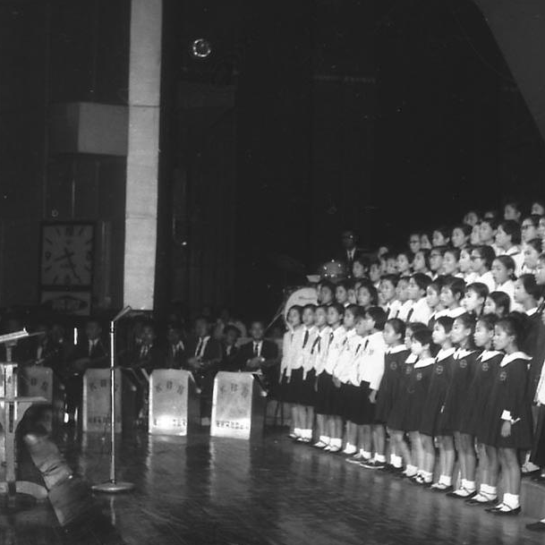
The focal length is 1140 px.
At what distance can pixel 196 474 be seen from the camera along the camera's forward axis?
914 cm

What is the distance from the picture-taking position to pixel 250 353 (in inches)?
530

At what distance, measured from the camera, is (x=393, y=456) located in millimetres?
9581

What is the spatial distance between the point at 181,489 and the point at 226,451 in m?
2.33

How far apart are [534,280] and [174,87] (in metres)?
9.83

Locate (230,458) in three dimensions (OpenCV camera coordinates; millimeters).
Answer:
(-374, 1658, 10172)

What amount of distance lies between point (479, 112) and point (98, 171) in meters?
5.85

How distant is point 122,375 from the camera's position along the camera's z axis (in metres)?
13.0

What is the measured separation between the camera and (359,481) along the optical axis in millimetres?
8904

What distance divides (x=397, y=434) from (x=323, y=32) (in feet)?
35.5

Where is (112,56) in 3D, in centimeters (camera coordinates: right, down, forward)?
(-233, -314, 1670)

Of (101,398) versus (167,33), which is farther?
(167,33)

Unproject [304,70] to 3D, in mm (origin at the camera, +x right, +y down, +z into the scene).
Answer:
(518, -3249, 18380)

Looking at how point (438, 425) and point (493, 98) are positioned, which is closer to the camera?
point (438, 425)

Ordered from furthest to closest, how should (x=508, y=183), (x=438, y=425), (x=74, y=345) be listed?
(x=508, y=183) → (x=74, y=345) → (x=438, y=425)

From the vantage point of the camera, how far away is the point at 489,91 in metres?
17.6

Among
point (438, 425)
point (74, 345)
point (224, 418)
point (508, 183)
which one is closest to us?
point (438, 425)

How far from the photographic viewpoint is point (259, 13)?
60.1 ft

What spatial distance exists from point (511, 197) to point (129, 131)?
227 inches

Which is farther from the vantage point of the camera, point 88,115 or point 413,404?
point 88,115

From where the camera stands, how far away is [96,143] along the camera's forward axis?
16352mm

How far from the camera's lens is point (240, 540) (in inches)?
256

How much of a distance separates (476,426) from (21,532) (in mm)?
3041
